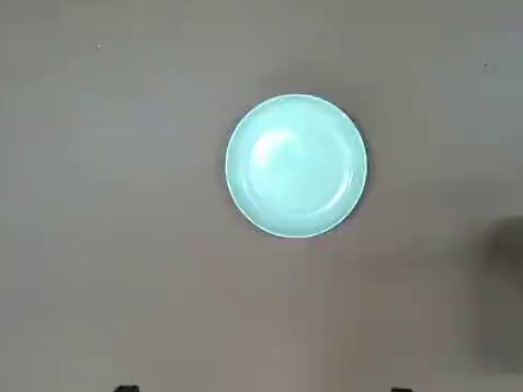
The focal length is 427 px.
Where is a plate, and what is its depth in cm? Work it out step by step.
Pixel: (296, 166)
Endpoints: (296, 94), (296, 236)
Apparent size = 236 − 94 = 142 px
Physical size ≈ 19.9 cm
Depth = focal length × physical size ÷ apparent size = 427 × 19.9 ÷ 142 = 59.8 cm
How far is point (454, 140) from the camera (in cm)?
60.3
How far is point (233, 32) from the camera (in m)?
0.587
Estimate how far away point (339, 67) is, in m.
0.590
